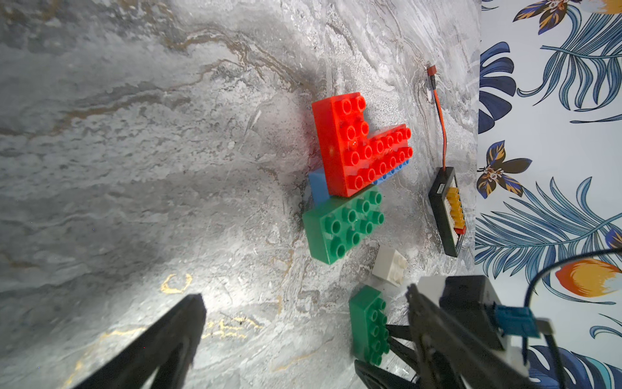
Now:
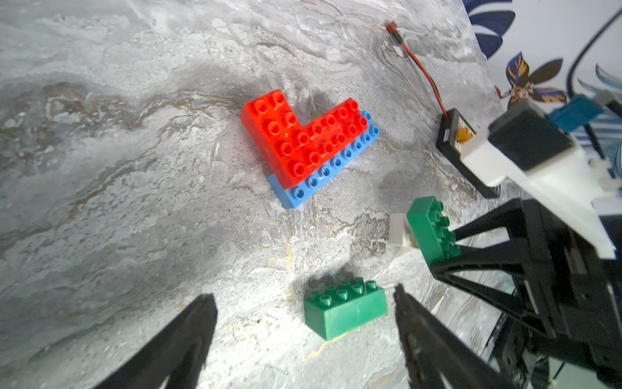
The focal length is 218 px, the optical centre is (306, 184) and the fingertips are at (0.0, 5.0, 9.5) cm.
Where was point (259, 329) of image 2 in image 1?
[239, 332]
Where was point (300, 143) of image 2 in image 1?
[365, 156]
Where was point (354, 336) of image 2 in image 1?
[320, 356]
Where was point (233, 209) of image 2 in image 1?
[253, 192]
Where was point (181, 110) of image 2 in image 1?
[234, 56]
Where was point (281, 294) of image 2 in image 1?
[270, 298]
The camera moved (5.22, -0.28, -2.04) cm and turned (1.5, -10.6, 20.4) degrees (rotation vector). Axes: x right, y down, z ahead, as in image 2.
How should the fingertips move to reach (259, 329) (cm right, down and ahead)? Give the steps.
In image 1: (239, 332)
Lens distortion: small
With the camera's turn undone = (239, 332) rotated by (-1.5, 10.6, -20.4) degrees = (336, 345)
Shift in x = 336 - 259 = 77 px
Pixels from centre = 336 - 306 = 30 px
Depth = (focal length · move right - pixels from centre · move ahead) / shift = (218 · 5.22 - 30 · (-2.04)) / 77 = (1137.96 - (-61.2)) / 77 = 1199.16 / 77 = 15.6 cm
Right of the camera ≈ -3.3 cm
Down from the camera ≈ 9.8 cm
Offset = (right, down, depth) - fingertips = (-3.3, 9.8, 15.6) - (0.0, 5.0, 9.5) = (-3.3, 4.8, 6.1) cm
Between the fingers? no
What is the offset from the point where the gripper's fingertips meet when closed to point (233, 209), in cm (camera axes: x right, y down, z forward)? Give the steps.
In image 1: (253, 192)
Lens distortion: small
With the camera's turn undone = (253, 192) rotated by (-1.5, 10.6, -20.4) degrees = (300, 208)
Shift in x = 300 - 233 = 67 px
Pixels from centre = 300 - 306 = -6 px
Depth = (focal length · move right - pixels from centre · move ahead) / shift = (218 · 5.22 - (-6) · (-2.04)) / 67 = (1137.96 - 12.24) / 67 = 1125.72 / 67 = 16.8 cm
Right of the camera = (x - centre x) · depth / focal length = (233 - 306) · 16.8 / 218 = -5.6 cm
Down from the camera = (y - centre y) · depth / focal length = (209 - 184) · 16.8 / 218 = 1.9 cm
Offset = (right, down, depth) - fingertips = (-5.6, 1.9, 16.8) - (0.0, 5.0, 9.5) = (-5.6, -3.1, 7.3) cm
Between the fingers? no
